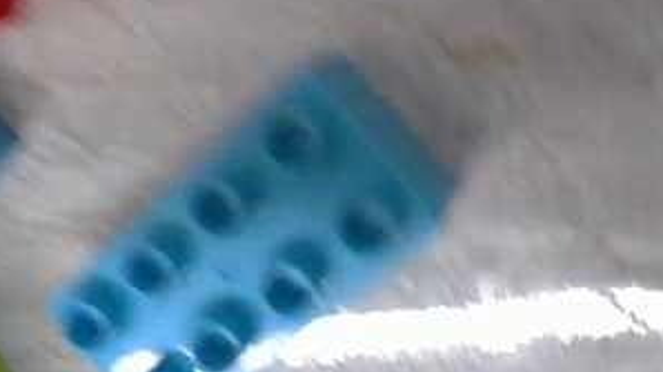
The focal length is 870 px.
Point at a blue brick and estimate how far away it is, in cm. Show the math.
Location: (259, 261)
Opposite edges: (185, 171), (313, 317)
Span in the image = √((313 − 185)² + (317 − 171)²) = 194 px
Actual span ≈ 2.9 cm
Depth = focal length × actual span / span in the image = 870 × 2.9 / 194 = 13.0 cm
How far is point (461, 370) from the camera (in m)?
0.15
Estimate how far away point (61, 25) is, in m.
0.15
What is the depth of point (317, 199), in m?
0.13
